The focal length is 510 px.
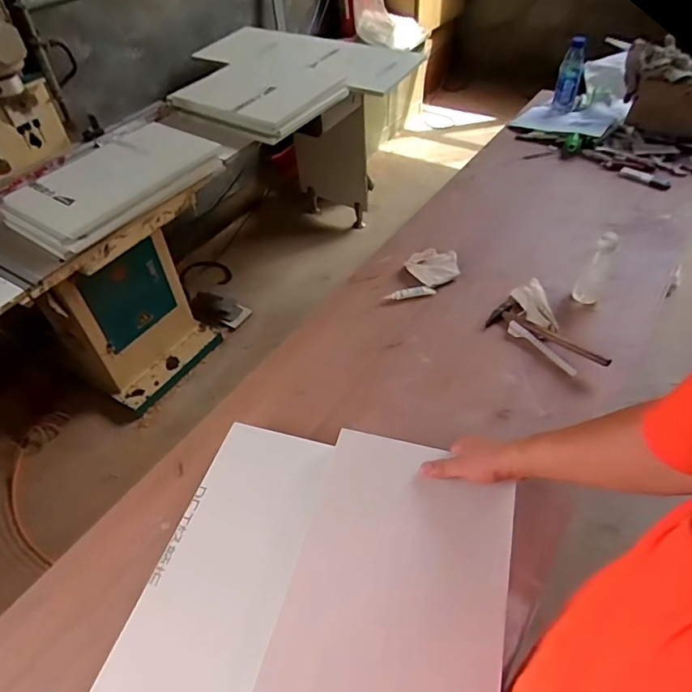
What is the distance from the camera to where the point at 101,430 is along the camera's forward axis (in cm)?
184.1

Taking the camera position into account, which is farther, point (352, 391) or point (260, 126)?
point (260, 126)

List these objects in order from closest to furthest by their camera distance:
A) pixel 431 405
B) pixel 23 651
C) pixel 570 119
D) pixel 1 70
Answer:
1. pixel 23 651
2. pixel 431 405
3. pixel 1 70
4. pixel 570 119

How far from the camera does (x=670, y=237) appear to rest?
1.228m

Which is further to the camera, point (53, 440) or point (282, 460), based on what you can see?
point (53, 440)

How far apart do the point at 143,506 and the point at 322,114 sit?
59.43 inches

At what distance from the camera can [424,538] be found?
73.9cm

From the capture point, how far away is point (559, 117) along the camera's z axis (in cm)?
163.1

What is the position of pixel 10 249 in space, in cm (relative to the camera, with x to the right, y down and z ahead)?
(-85.9, -24.6, 131.3)

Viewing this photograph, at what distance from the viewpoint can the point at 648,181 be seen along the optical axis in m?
1.374

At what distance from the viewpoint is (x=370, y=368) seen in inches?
38.33

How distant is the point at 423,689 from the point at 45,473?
144.3 cm

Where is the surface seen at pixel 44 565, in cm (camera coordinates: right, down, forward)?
(-87.3, 63.6, 148.1)

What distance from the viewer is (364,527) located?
757 millimetres

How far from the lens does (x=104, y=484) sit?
171.5 centimetres

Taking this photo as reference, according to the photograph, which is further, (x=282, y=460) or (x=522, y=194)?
(x=522, y=194)

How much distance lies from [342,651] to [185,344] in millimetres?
1578

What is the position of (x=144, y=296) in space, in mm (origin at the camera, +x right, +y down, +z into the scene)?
(-717, -174, 1822)

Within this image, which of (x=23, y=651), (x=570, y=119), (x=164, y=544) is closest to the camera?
(x=23, y=651)

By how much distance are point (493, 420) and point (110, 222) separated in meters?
1.065

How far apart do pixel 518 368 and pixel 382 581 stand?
1.520ft

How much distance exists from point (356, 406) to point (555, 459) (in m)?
0.395

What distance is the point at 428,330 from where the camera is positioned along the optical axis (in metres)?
1.034
